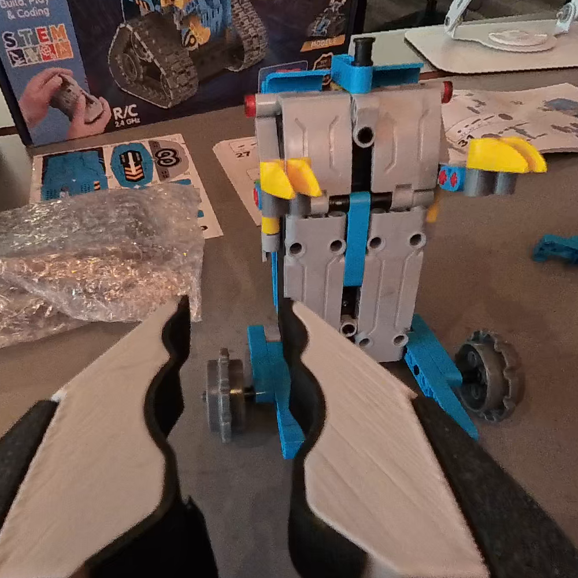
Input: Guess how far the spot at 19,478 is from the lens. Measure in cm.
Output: about 6.8 centimetres
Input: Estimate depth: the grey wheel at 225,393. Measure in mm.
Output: about 173 millimetres
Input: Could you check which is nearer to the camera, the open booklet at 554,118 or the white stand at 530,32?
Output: the open booklet
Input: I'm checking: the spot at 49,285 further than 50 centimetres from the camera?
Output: no
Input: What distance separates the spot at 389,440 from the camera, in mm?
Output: about 83 millimetres
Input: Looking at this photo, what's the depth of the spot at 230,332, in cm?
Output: about 24.9 centimetres
